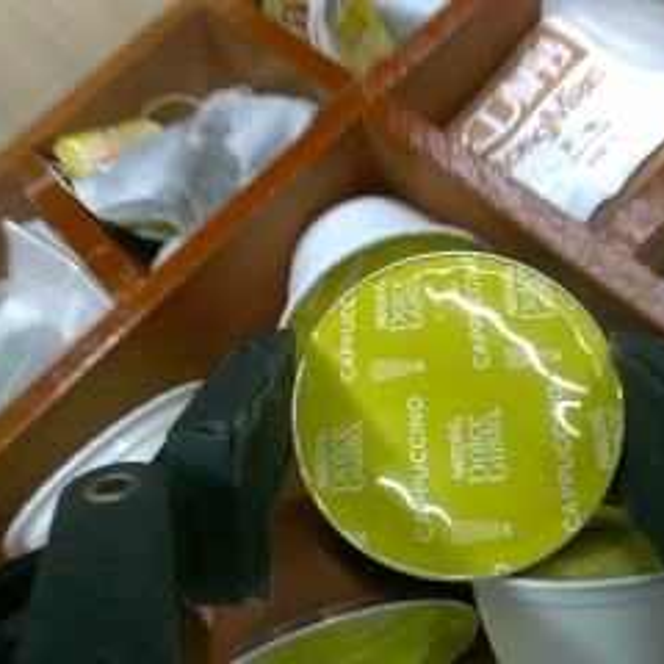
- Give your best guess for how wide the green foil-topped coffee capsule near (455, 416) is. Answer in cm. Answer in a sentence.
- The breadth of the green foil-topped coffee capsule near (455, 416) is about 4.5cm.
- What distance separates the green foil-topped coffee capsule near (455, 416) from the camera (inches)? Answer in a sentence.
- From where the picture was taken, the green foil-topped coffee capsule near (455, 416) is about 3.2in away.
